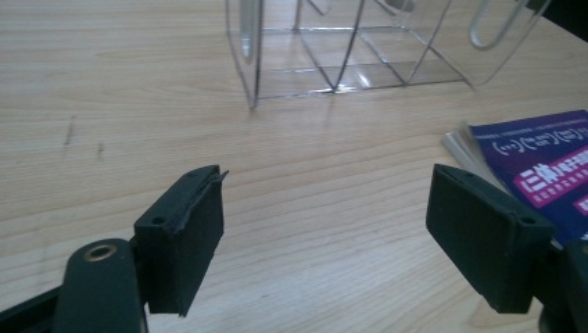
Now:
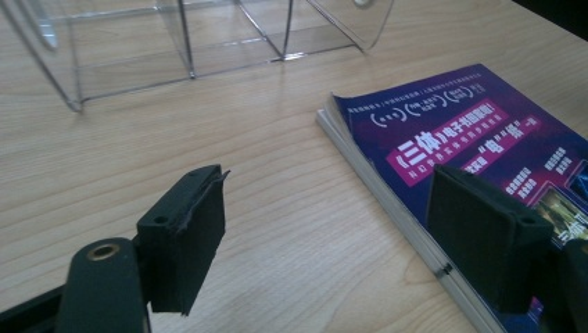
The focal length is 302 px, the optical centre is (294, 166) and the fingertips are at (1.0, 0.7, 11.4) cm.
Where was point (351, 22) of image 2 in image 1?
[463, 60]
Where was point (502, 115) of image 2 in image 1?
out of view
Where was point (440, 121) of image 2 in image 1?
[554, 156]
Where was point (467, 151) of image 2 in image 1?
[583, 186]
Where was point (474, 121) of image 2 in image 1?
[586, 161]
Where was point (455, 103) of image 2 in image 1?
[566, 142]
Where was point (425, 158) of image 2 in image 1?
[545, 187]
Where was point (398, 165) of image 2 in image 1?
[524, 189]
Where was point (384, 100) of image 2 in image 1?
[502, 132]
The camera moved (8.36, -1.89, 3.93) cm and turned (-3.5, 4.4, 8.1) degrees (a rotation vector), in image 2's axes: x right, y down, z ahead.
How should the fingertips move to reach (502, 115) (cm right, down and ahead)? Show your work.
Match in image 1: out of view, so can't triangulate
Depth by eye ~ 23.6 cm
Right of the camera ~ 16.5 cm
Down from the camera ~ -4.0 cm
Offset = (right, down, depth) - fingertips = (16.5, -4.0, 23.6) - (1.0, 0.7, 11.4) = (15.5, -4.7, 12.2) cm
Between the fingers? no
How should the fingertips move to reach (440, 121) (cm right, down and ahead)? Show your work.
Match in image 1: (554, 156)
Lens distortion: small
Without the rotation = (554, 156) rotated by (3.5, -4.4, -8.1) degrees = (513, 106)
Shift in x = 513 - 440 = 73 px
Pixels from centre = 513 - 294 = 219 px
Depth = (focal length * move right - pixels from centre * move ahead) / shift = (302 * 8.36 - 219 * 3.93) / 73 = (2524.72 - 860.67) / 73 = 1664.05 / 73 = 22.8 cm
Right of the camera = (x - centre x) * depth / focal length = (440 - 294) * 22.8 / 302 = 11.0 cm
Down from the camera = (y - centre y) * depth / focal length = (121 - 166) * 22.8 / 302 = -3.4 cm
Offset = (right, down, depth) - fingertips = (11.0, -3.4, 22.8) - (1.0, 0.7, 11.4) = (10.0, -4.1, 11.4) cm
Between the fingers? no
